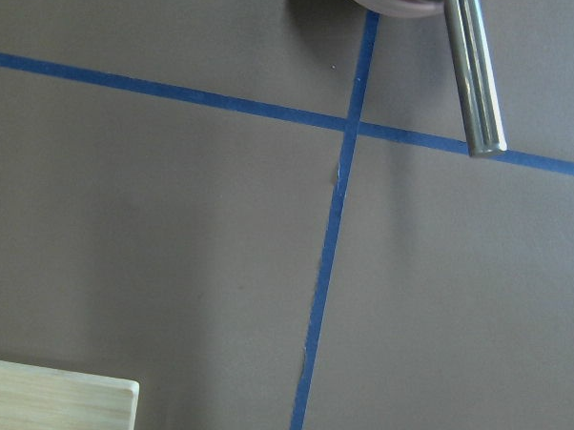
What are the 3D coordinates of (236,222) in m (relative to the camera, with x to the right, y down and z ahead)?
(-0.039, 0.006, 0.347)

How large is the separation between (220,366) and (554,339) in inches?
10.95

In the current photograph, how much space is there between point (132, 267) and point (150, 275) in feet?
0.050

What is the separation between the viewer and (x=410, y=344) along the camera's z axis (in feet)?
1.187

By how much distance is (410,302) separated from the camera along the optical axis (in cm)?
36.0

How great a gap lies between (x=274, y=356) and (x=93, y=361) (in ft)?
0.466

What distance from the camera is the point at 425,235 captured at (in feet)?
1.171

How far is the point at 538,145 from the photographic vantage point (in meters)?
0.358

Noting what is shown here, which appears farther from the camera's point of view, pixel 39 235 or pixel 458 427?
pixel 458 427

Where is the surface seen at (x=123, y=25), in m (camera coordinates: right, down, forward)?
(-0.124, -0.143, 0.332)

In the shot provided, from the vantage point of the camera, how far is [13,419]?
0.332m

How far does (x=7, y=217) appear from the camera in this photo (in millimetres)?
336

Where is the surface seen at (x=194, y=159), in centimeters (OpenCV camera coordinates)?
(-7.2, -4.3, 34.2)

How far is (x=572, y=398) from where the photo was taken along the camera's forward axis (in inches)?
14.71

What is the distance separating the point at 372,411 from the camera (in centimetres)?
36.3

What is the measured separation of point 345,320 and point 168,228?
0.160 m

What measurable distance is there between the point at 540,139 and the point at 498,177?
0.151ft

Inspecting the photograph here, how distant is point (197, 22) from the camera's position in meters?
0.335

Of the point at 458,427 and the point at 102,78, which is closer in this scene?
the point at 102,78

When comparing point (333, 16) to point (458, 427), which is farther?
point (458, 427)

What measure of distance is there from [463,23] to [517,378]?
28.9 cm
